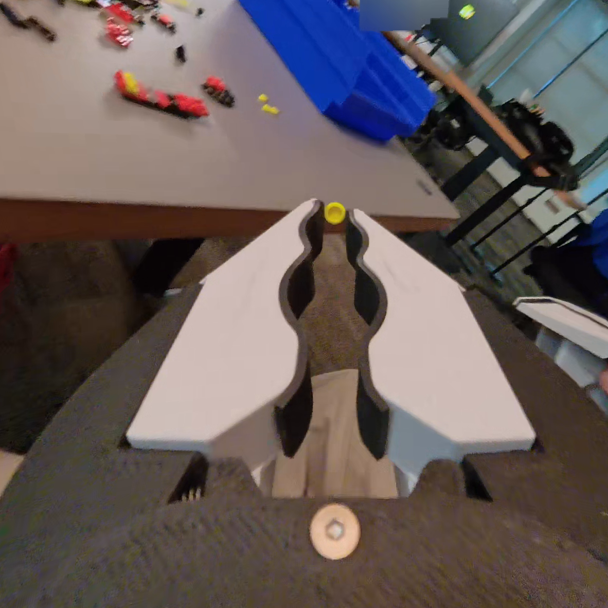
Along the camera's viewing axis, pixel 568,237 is 223 centimetres out.
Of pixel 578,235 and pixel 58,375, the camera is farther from pixel 578,235.
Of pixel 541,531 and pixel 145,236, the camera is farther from pixel 145,236.
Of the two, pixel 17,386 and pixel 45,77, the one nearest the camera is pixel 45,77.
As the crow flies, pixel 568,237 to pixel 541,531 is 268 centimetres.
